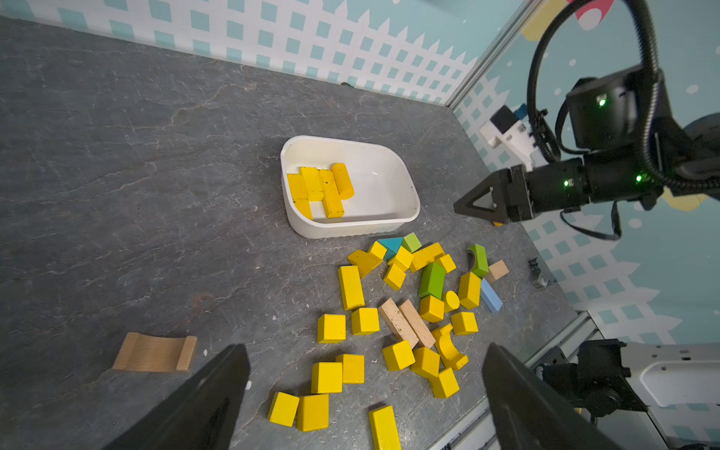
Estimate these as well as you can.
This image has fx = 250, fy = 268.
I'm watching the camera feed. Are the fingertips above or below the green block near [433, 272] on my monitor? below
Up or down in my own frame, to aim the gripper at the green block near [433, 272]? down
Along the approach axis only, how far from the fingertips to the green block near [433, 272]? 301 millimetres
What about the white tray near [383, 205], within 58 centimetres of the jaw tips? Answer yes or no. yes
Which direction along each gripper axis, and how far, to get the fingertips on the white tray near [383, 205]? right by 44 millimetres, down by 121 millimetres, forward by 410 millimetres
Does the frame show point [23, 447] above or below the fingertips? below
